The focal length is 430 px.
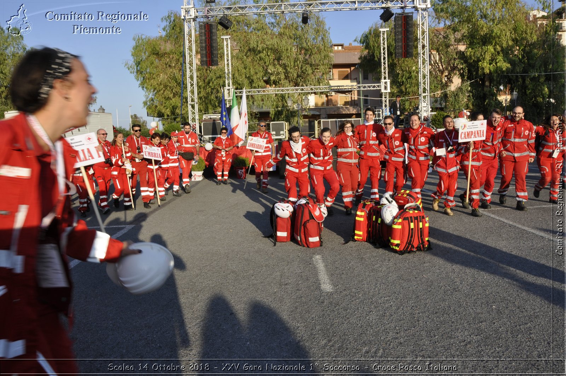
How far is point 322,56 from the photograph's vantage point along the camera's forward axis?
121 feet

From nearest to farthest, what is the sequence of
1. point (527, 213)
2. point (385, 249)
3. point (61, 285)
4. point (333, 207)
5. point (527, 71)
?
point (61, 285) → point (385, 249) → point (527, 213) → point (333, 207) → point (527, 71)

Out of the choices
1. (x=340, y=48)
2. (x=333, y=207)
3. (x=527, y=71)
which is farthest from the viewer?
(x=340, y=48)

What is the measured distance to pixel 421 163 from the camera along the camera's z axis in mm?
9609

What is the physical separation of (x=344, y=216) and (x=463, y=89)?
3040cm

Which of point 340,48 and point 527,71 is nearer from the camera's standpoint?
point 527,71

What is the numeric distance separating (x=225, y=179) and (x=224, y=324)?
40.6 feet

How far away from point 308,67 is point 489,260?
1300 inches

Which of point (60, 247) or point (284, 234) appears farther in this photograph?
point (284, 234)

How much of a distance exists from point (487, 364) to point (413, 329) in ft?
2.38

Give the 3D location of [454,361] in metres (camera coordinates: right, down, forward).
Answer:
(1.34, 1.36, 3.40)

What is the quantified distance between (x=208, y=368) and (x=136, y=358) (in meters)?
0.66

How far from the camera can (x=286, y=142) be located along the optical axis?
9805mm

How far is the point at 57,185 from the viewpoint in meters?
1.76

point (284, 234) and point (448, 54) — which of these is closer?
point (284, 234)

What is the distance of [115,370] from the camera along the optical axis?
3.47 m

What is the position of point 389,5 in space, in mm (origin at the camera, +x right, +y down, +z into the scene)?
(4605, -7881, 18750)

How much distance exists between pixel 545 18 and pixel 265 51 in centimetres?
1985

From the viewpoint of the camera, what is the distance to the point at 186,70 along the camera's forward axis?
832 inches

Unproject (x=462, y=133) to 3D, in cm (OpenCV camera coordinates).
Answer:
(373, -113, 903)

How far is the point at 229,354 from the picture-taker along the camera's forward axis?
11.9ft

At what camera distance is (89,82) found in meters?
1.83

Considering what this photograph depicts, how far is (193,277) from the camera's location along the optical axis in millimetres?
5676
